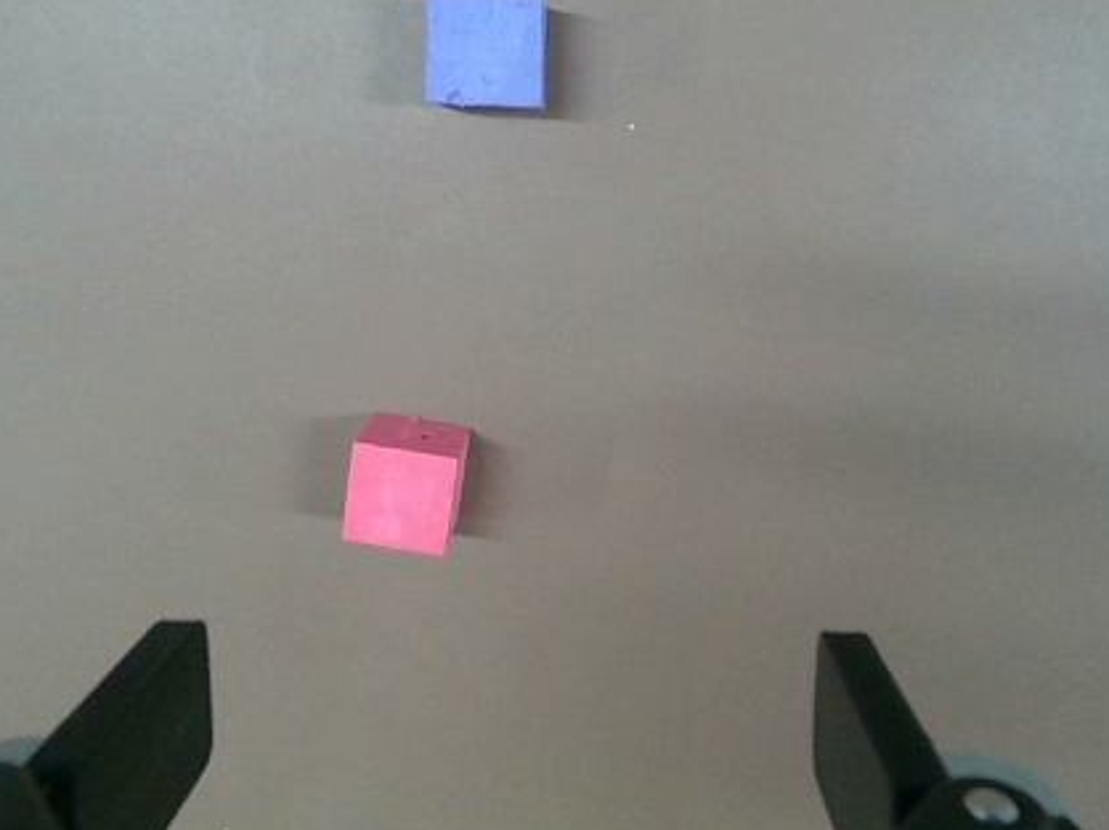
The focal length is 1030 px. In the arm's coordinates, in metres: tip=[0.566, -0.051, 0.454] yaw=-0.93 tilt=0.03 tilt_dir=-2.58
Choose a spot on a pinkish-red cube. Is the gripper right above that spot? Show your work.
Pinkish-red cube: pixel (409, 486)
Going straight down, the gripper lands at: (564, 311)
Gap right in the picture ≈ -0.088 m
Gap up in the picture ≈ -0.090 m
Picture right, in the arm's axes = (cos(yaw), sin(yaw)) = (cos(-0.93), sin(-0.93)) = (0.598, -0.802)
Picture up, in the arm's axes = (-sin(yaw), cos(yaw)) = (0.802, 0.598)
Move = gap right × picture right + gap up × picture up = -0.088 × (0.598, -0.802) + (-0.090) × (0.802, 0.598) = (-0.125, 0.017) m
New position = tip + move = (0.566, -0.051) + (-0.125, 0.017) = (0.441, -0.034) m
Length of the move = √((-0.125)² + 0.017²) = 0.126 m
Lined up (within 0.02 m)? 0.126 ≥ 0.02, so no
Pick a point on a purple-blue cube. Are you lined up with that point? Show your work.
Purple-blue cube: pixel (484, 49)
Going straight down, the gripper lands at: (564, 311)
Gap right in the picture ≈ -0.037 m
Gap up in the picture ≈ 0.148 m
Picture right, in the arm's axes = (cos(yaw), sin(yaw)) = (cos(-0.93), sin(-0.93)) = (0.598, -0.802)
Picture up, in the arm's axes = (-sin(yaw), cos(yaw)) = (0.802, 0.598)
Move = gap right × picture right + gap up × picture up = -0.037 × (0.598, -0.802) + 0.148 × (0.802, 0.598) = (0.097, 0.118) m
New position = tip + move = (0.566, -0.051) + (0.097, 0.118) = (0.663, 0.067) m
Length of the move = √(0.097² + 0.118²) = 0.153 m
Lined up (within 0.02 m)? 0.153 ≥ 0.02, so no
